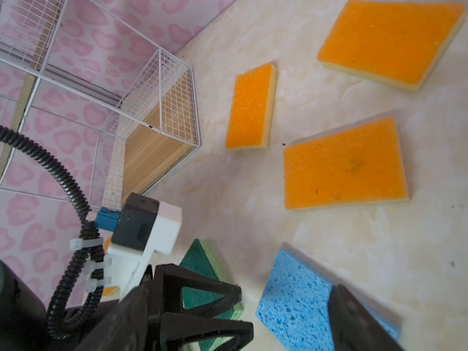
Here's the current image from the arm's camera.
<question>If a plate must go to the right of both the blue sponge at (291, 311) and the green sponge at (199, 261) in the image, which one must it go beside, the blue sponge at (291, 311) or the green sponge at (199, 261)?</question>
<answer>the blue sponge</answer>
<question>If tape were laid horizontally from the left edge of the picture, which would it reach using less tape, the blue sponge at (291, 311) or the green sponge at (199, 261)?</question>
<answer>the green sponge</answer>
